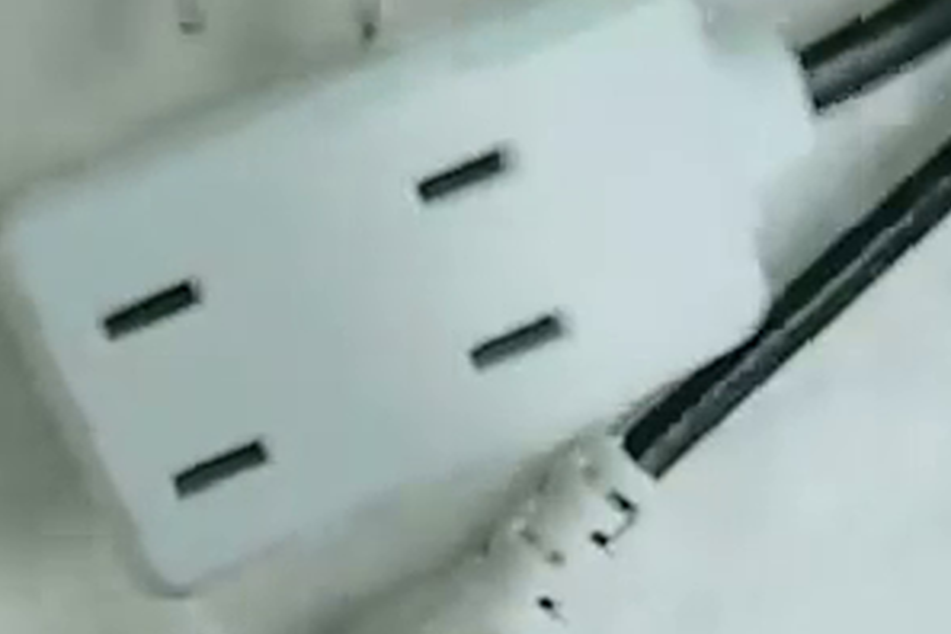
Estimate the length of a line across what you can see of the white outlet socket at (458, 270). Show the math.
Real size ≈ 5.6 cm
Endpoints: (55, 409), (809, 150)
Size in pixels = sqrt((809 - 55)^2 + (409 - 150)^2) = 797 px
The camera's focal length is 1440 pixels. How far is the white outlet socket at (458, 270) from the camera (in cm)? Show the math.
Distance from the camera = focal length * real size / size in pixels = 1440 * 5.6 / 797 = 10.1 cm
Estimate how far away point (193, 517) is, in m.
0.101
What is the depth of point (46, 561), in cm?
12.6
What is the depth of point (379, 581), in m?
0.126
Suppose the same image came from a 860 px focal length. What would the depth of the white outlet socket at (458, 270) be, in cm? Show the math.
Distance from the camera = focal length * real size / size in pixels = 860 * 5.6 / 797 = 6.0 cm
